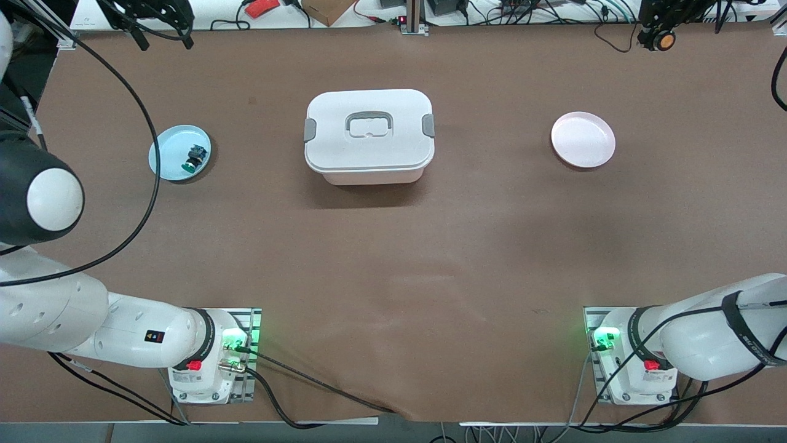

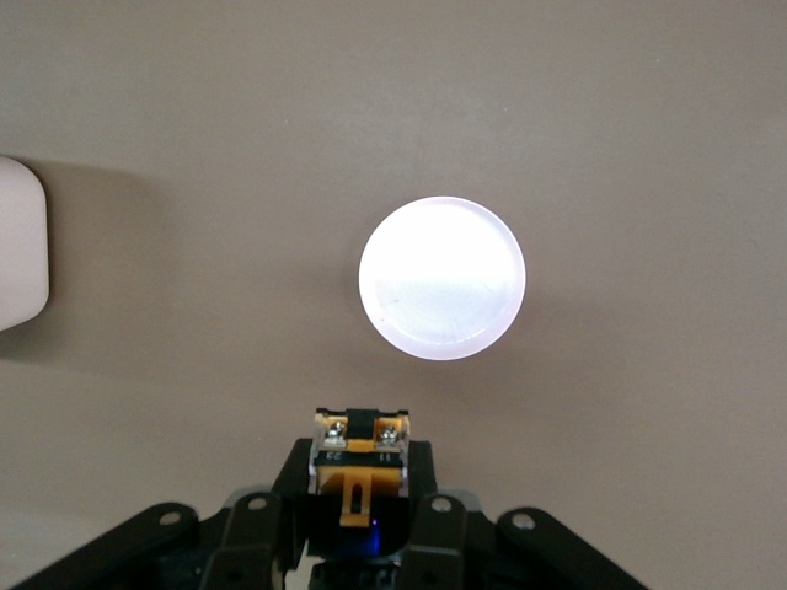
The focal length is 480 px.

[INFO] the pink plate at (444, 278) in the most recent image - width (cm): 19
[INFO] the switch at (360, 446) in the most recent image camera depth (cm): 14
